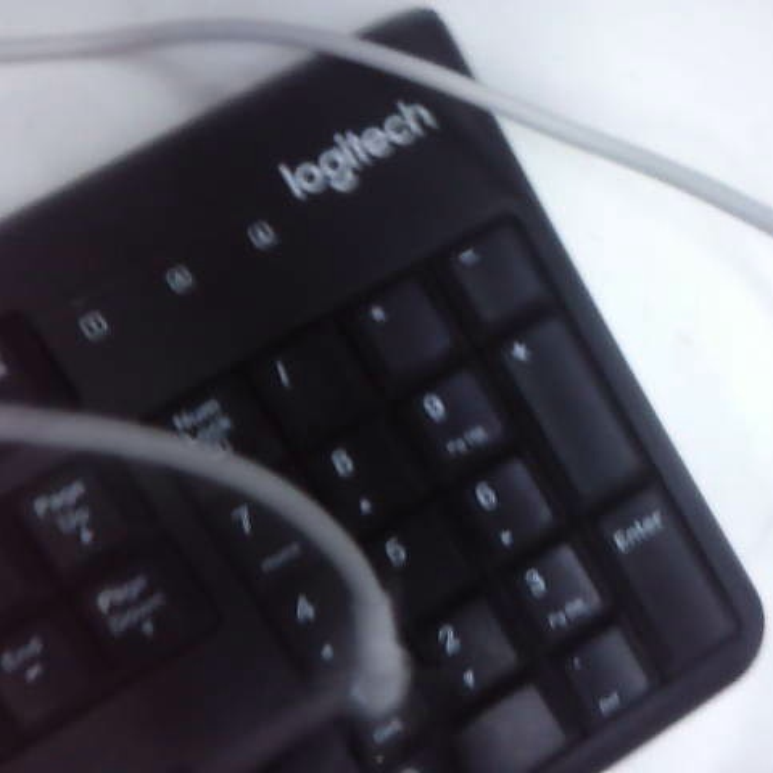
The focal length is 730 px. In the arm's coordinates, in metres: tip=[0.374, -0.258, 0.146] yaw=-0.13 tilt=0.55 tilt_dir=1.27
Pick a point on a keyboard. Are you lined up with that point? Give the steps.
Keyboard: at (324, 285)
Going straight down, the gripper lands at: (376, 609)
Gap right in the picture ≈ -0.010 m
Gap up in the picture ≈ 0.057 m
Picture right, in the arm's axes = (cos(yaw), sin(yaw)) = (cos(-0.13), sin(-0.13)) = (0.992, -0.130)
Picture up, in the arm's axes = (-sin(yaw), cos(yaw)) = (0.130, 0.992)
Move = gap right × picture right + gap up × picture up = -0.010 × (0.992, -0.130) + 0.057 × (0.130, 0.992) = (-0.003, 0.058) m
Goal = tip + move = (0.374, -0.258) + (-0.003, 0.058) = (0.371, -0.200) m
Distance to move = √((-0.003)² + 0.058²) = 0.058 m
Lined up (within 0.02 m)? 0.058 ≥ 0.02, so no
